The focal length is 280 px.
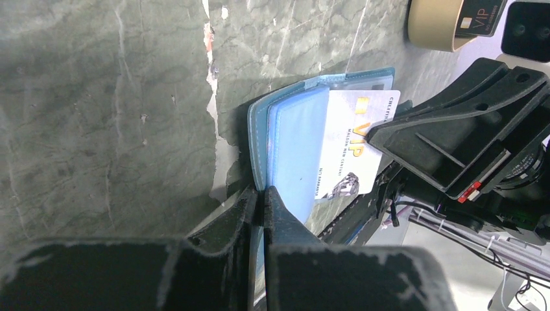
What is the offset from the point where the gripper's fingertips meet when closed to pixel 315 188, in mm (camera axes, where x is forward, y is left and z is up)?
(54, -36, -5)

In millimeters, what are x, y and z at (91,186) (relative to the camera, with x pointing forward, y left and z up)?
(94, 62, -10)

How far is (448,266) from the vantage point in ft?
3.12

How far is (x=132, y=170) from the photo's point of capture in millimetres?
103

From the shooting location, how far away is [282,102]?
0.451 ft

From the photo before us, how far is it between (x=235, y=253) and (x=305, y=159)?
4.40 inches

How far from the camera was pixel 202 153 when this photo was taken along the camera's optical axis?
4.99 inches

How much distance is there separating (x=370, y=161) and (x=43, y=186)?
0.19m

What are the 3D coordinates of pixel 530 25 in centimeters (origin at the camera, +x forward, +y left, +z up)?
(21.1, -19.5, 10.0)

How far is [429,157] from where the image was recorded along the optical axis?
0.21 meters

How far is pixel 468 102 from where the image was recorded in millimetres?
197

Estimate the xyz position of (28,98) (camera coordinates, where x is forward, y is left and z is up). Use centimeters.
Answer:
(7.4, 6.6, 1.6)

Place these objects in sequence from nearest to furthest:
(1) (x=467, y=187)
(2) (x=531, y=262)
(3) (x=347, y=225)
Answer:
(1) (x=467, y=187)
(3) (x=347, y=225)
(2) (x=531, y=262)

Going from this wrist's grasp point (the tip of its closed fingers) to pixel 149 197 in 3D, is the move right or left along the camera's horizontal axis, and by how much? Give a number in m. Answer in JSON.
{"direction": "left", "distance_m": 0.044}

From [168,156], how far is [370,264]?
9.8cm

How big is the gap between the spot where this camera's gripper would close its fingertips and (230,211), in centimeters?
4.6

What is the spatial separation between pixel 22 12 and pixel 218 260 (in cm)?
7.8

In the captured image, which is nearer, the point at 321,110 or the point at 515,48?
the point at 321,110

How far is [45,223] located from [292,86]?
0.12 metres

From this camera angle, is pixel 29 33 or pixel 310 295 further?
pixel 29 33

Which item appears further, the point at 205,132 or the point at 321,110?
the point at 321,110

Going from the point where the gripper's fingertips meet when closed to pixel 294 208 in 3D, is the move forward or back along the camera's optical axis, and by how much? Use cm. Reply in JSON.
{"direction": "forward", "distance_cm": 3.3}

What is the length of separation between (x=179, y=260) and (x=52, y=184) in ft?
0.25

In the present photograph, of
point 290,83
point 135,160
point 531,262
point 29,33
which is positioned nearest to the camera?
point 29,33

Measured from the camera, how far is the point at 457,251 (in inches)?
35.30

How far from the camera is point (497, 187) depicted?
251mm

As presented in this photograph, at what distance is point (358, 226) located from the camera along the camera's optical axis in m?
0.38
